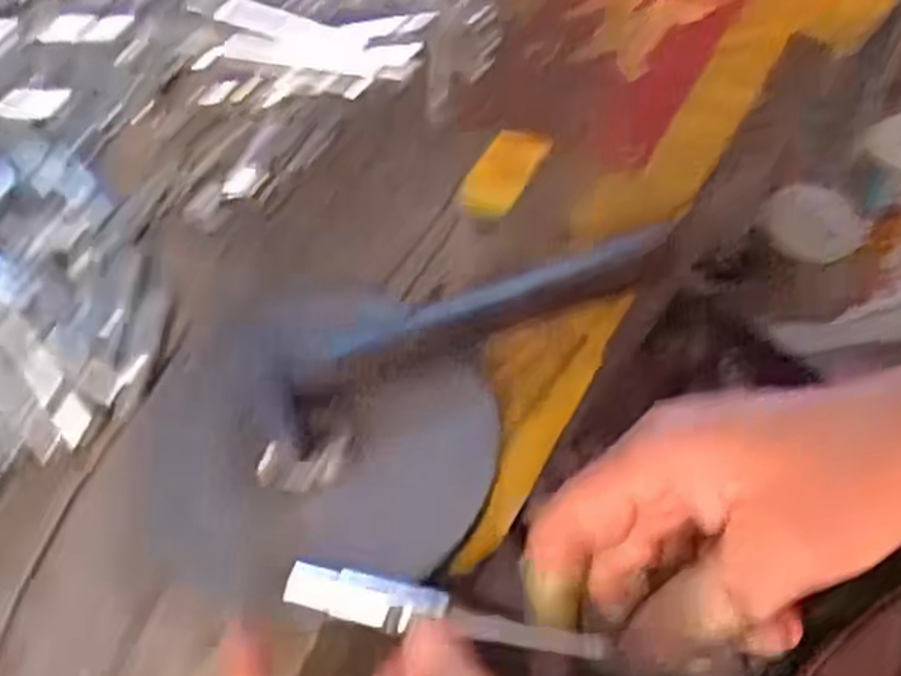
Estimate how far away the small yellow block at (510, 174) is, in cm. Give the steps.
Edge pixels: (531, 133), (471, 215)
Physical size ≈ 4.4 cm
Size in the image = sqrt((531 - 471)^2 + (215 - 133)^2) = 102 px
Focal length ≈ 980 px
Distance = focal length * physical size / size in the image = 980 * 4.4 / 102 = 42.3 cm
